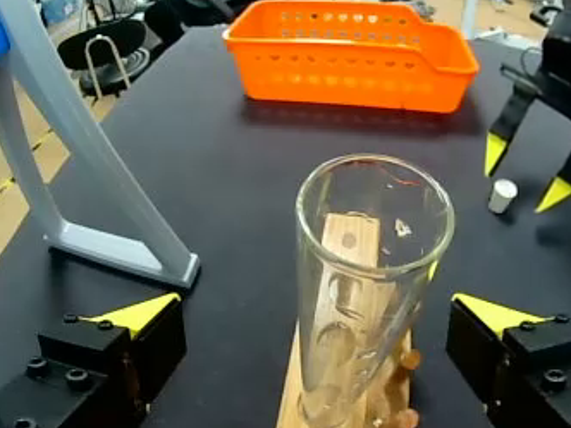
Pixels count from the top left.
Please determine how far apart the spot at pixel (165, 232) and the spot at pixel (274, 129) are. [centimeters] Approximately 19.6 centimeters
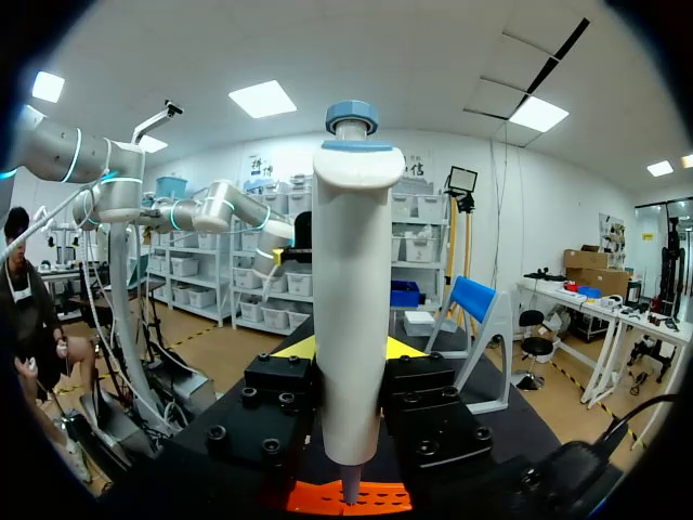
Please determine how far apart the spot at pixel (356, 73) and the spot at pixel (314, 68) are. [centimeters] Approximately 38.2 centimeters
